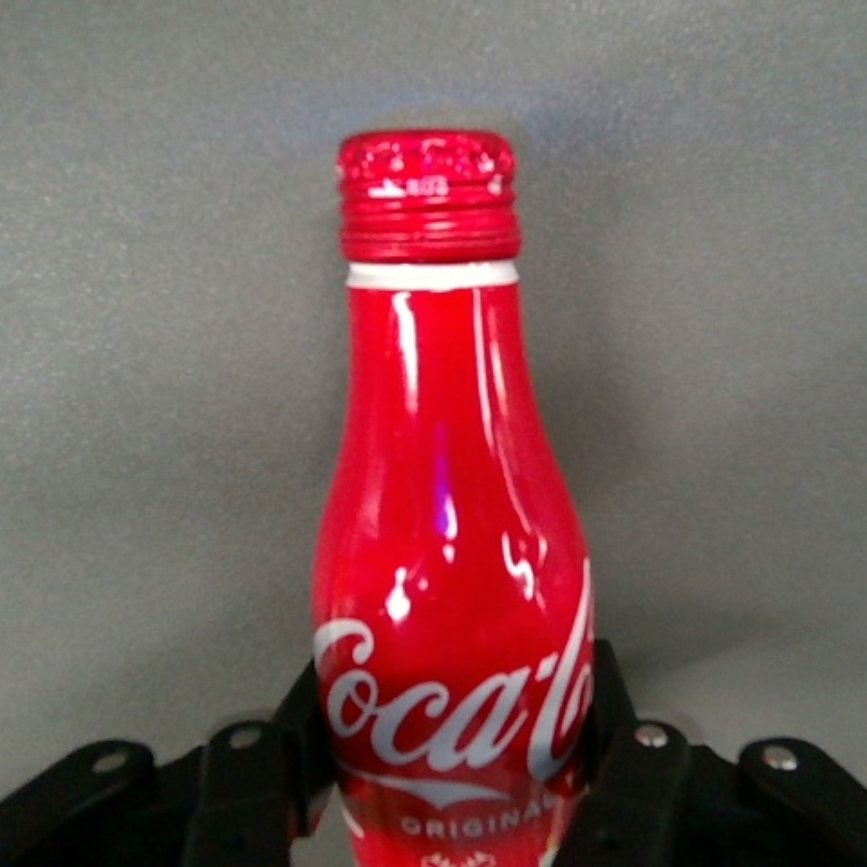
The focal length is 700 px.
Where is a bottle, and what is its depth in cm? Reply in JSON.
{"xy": [454, 595], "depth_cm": 10.6}
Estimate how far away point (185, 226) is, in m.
0.13
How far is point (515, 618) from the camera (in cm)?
10.8
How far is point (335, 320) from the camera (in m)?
0.14
